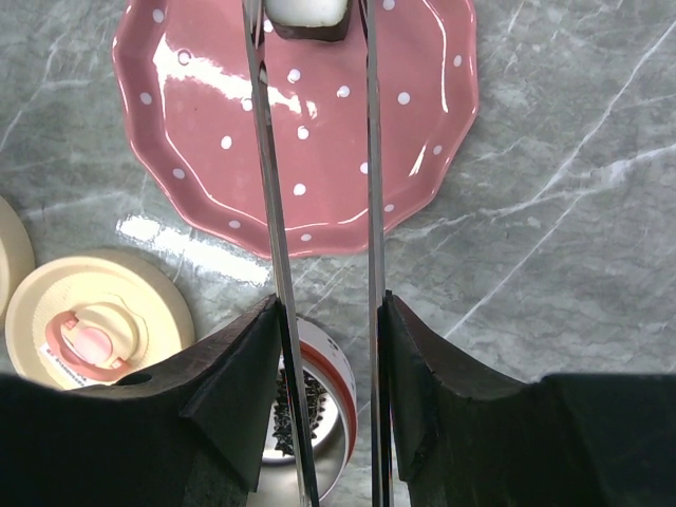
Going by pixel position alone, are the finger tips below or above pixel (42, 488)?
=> Above
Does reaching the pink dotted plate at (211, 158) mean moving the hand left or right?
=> Left
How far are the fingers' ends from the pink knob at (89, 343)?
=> 0.20 meters
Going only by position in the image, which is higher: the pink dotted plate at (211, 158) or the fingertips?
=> The pink dotted plate at (211, 158)
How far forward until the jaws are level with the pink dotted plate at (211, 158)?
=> 0.12 meters
